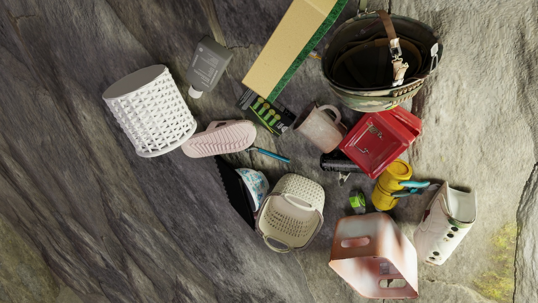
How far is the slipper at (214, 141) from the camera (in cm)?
112.8
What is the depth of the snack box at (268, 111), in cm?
103.1
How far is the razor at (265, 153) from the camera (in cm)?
113.8
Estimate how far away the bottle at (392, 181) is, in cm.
102.8
